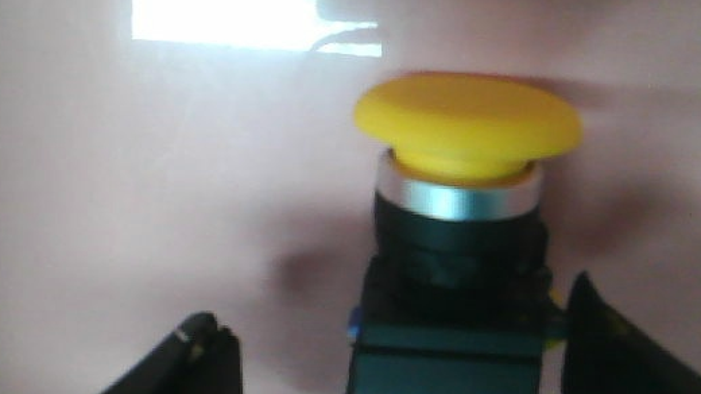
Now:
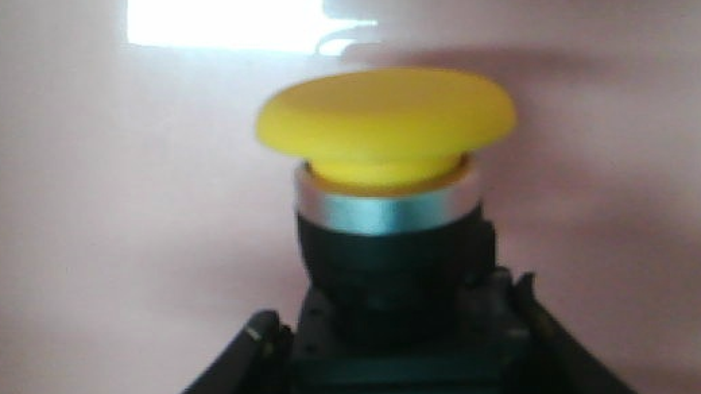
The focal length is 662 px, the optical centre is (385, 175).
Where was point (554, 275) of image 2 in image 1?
hidden
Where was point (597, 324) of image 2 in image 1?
hidden
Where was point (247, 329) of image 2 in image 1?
on the gripper
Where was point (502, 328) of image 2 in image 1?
on the gripper
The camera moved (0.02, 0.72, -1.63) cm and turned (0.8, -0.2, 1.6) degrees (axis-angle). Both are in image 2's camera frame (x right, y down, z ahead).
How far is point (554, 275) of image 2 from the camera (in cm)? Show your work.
In image 1: hidden, so can't triangulate
Estimated depth ≈ 16.4 cm
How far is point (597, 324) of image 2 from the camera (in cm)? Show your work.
In image 1: hidden, so can't triangulate
Estimated depth ≈ 16.7 cm
